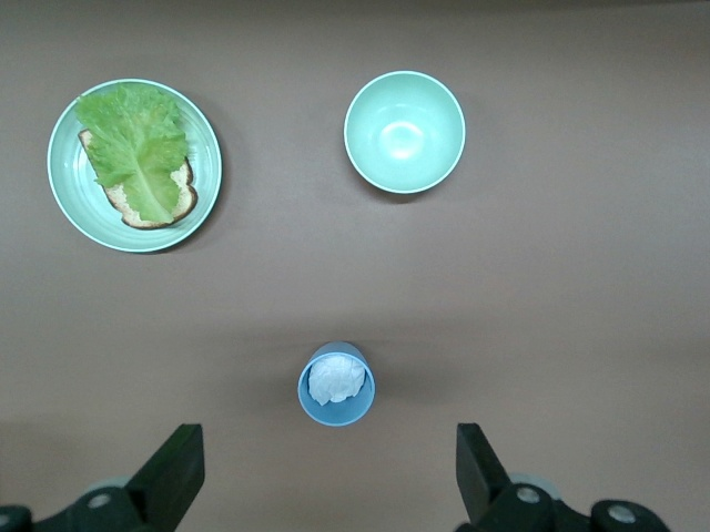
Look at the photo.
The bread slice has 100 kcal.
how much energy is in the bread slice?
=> 100 kcal
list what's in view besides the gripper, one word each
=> plate, bread, lettuce, bowl, cup, wad
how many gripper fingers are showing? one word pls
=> Two
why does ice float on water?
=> Ice is less dense than liquid water because its molecules are spaced further apart.
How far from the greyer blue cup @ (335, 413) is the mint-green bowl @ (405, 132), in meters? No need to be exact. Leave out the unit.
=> 0.34
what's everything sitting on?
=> A plain grey-brown surface
